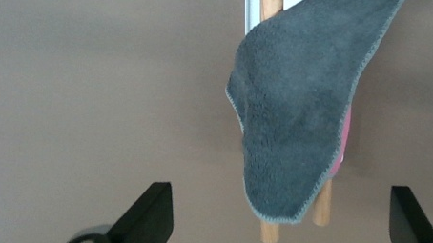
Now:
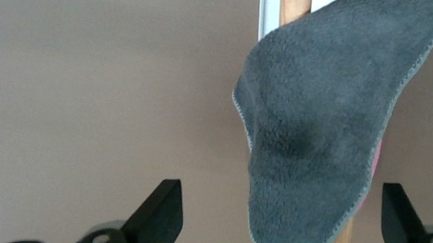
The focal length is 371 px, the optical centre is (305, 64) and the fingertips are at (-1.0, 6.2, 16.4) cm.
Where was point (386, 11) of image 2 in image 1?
[340, 8]
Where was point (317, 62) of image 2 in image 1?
[290, 48]
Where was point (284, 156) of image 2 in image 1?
[269, 124]
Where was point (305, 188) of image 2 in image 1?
[288, 150]
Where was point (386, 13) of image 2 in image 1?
[340, 9]
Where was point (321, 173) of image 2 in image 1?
[300, 138]
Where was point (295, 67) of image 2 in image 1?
[273, 52]
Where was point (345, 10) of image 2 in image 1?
[308, 8]
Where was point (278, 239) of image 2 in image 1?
[269, 196]
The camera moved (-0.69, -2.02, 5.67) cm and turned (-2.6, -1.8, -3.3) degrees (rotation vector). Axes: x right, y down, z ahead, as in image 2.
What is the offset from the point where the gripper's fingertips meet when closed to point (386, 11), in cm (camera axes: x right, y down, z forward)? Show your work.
In image 1: (340, 8)
Lens distortion: small
With the camera's turn undone = (340, 8) rotated by (2.6, 1.8, 3.3) degrees = (356, -7)
Shift in x = 356 - 386 = -30 px
Pixels from centre = 356 - 305 = 51 px
Depth = (focal length * move right - pixels from centre * move ahead) / shift = (371 * (-0.69) - 51 * 5.67) / (-30) = (-255.99 - 289.17) / (-30) = -545.16 / (-30) = 18.2 cm
Right of the camera = (x - centre x) * depth / focal length = (386 - 305) * 18.2 / 371 = 4.0 cm
Down from the camera = (y - centre y) * depth / focal length = (11 - 64) * 18.2 / 371 = -2.6 cm
Offset = (right, down, depth) - fingertips = (4.0, -2.6, 18.2) - (-1.0, 6.2, 16.4) = (5.0, -8.8, 1.8) cm
Between the fingers? no
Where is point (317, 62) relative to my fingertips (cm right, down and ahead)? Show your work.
In image 1: (290, 48)
Lens distortion: small
With the camera's turn undone = (290, 48) rotated by (2.6, 1.8, 3.3) degrees = (303, 31)
Shift in y = 31 - 62 = -31 px
Pixels from centre = 31 - 64 = -33 px
Depth = (focal length * move down - pixels from centre * move ahead) / shift = (371 * (-2.02) - (-33) * 5.67) / (-31) = (-749.42 - (-187.11)) / (-31) = -562.31 / (-31) = 18.1 cm
Right of the camera = (x - centre x) * depth / focal length = (317 - 305) * 18.1 / 371 = 0.6 cm
Down from the camera = (y - centre y) * depth / focal length = (62 - 64) * 18.1 / 371 = -0.1 cm
Offset = (right, down, depth) - fingertips = (0.6, -0.1, 18.1) - (-1.0, 6.2, 16.4) = (1.6, -6.3, 1.7) cm
Between the fingers? no
